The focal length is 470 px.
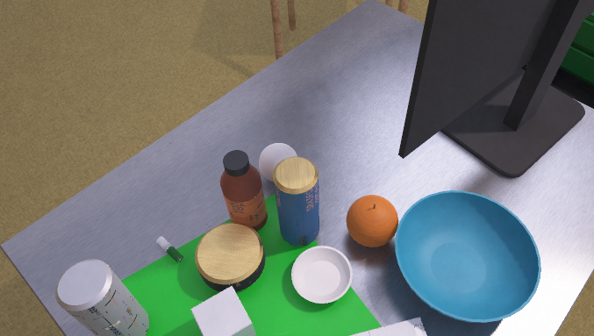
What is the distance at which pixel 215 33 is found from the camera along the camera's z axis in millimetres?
1904

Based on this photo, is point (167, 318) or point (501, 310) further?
point (167, 318)

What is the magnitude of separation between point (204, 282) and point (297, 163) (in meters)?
0.195

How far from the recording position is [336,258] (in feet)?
1.994

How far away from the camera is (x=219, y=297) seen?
1.777ft

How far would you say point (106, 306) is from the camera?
477mm

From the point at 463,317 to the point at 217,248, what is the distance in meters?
0.306

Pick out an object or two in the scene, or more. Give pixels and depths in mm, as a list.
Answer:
- bowl (321, 275): 601 mm
- can (102, 303): 469 mm
- battery (169, 249): 627 mm

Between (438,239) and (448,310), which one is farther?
(438,239)

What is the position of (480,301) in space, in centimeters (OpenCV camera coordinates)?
(22.4, 16.3, 56.7)

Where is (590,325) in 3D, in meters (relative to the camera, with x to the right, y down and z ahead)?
(0.736, 0.394, 1.145)

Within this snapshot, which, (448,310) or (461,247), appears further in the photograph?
(461,247)

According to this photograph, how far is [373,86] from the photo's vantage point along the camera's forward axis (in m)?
0.809

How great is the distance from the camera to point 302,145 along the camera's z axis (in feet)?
2.417

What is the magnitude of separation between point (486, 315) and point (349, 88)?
16.98 inches

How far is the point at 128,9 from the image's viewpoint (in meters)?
2.026

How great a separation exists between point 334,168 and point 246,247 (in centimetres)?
19.1

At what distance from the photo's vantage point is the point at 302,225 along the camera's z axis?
58.2 centimetres
